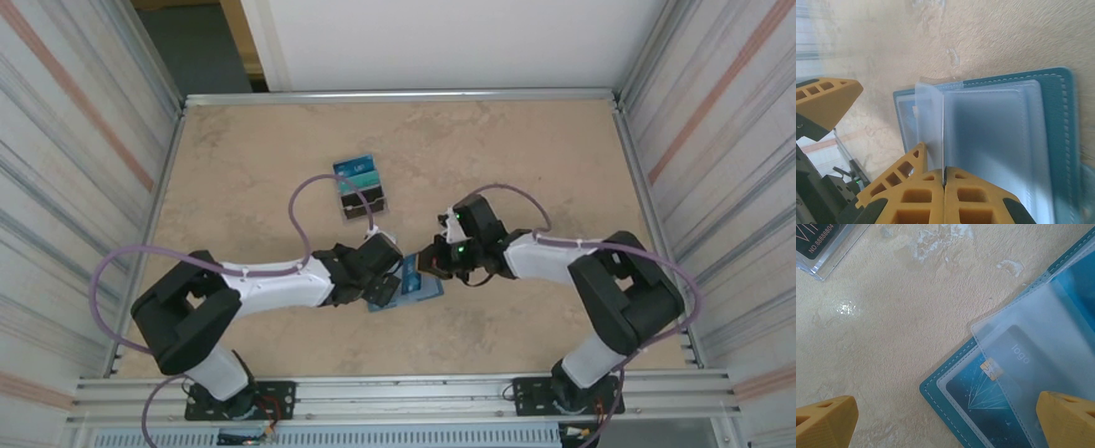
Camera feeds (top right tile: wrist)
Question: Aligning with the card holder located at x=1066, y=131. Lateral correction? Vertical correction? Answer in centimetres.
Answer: right: 4.9 cm / up: 3.1 cm

